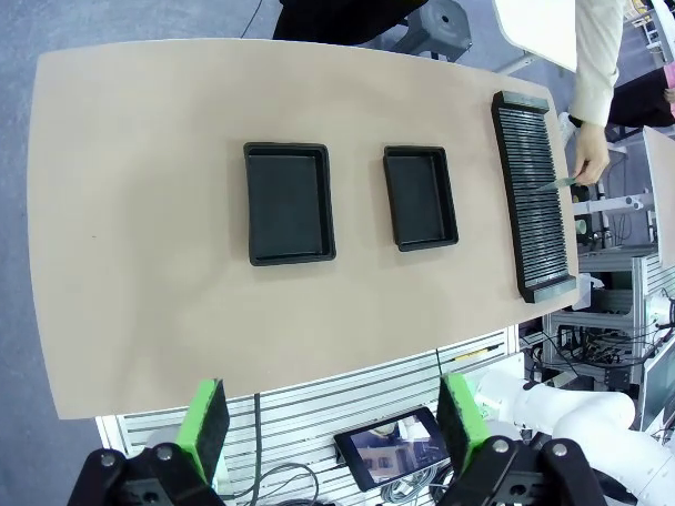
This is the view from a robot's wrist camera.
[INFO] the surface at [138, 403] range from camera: 534mm
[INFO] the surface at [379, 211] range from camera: 709mm
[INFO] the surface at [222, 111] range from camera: 602mm
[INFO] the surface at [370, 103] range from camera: 710mm
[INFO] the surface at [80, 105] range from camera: 508mm
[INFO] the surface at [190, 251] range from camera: 579mm
